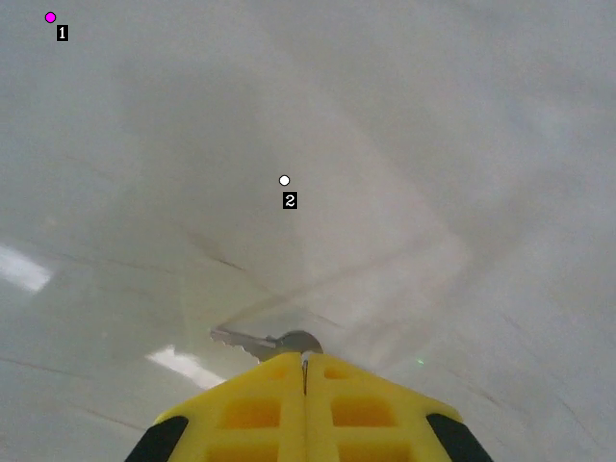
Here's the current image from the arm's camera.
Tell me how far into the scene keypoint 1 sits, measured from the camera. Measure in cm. 7.3 cm
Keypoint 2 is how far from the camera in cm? 9.5 cm
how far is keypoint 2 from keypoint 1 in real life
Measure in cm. 5.7 cm
